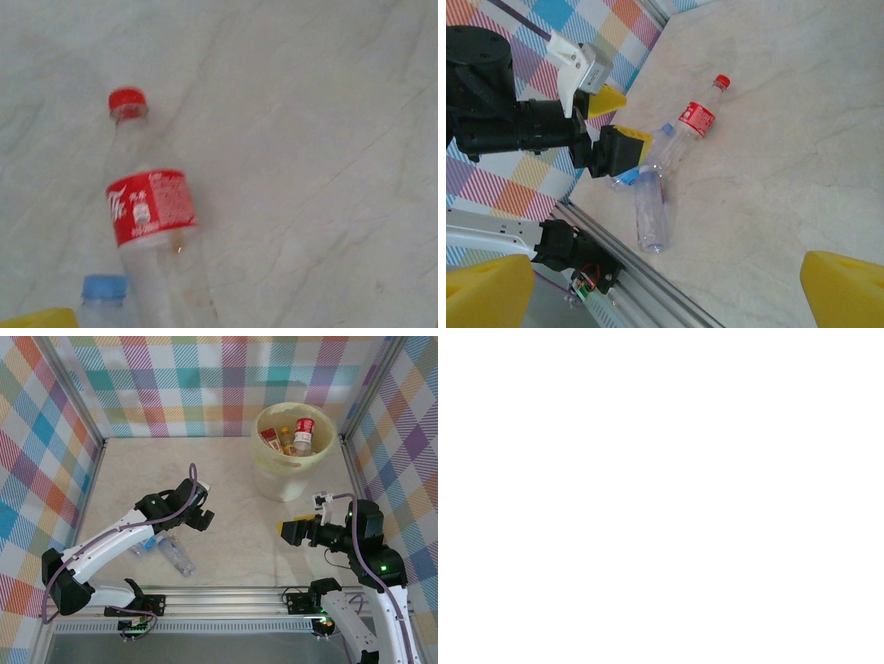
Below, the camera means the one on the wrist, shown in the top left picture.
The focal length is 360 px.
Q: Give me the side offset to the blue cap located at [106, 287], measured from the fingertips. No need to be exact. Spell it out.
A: Left: eleven centimetres.
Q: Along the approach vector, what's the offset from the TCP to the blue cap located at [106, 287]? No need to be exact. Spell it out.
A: Thirteen centimetres.
